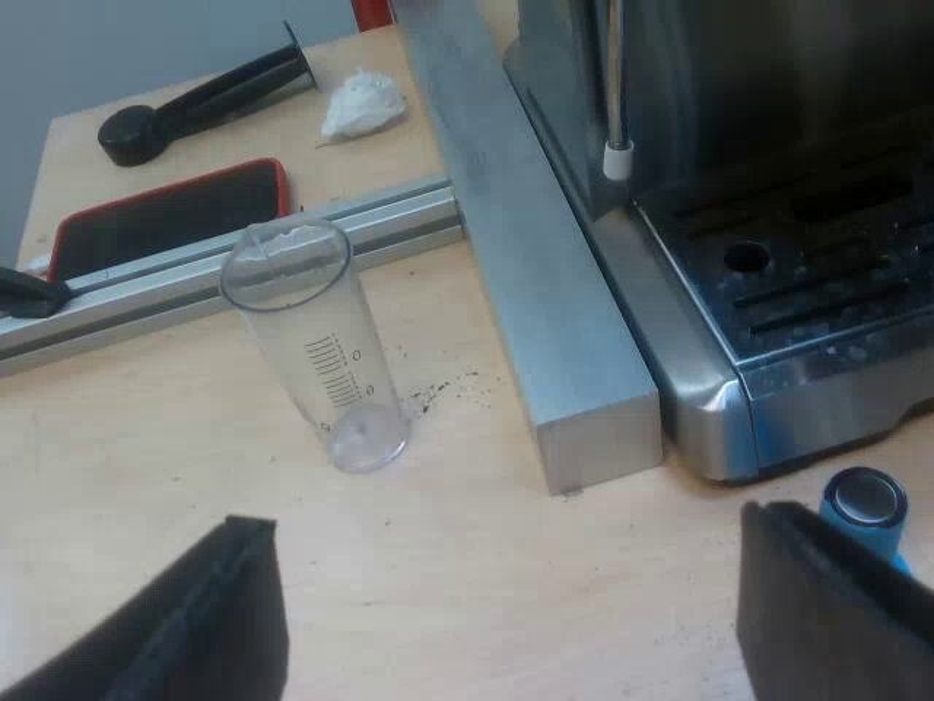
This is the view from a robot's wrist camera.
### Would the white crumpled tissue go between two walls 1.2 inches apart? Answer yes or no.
no

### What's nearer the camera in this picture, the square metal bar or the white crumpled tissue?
the square metal bar

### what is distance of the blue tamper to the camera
11.1 inches

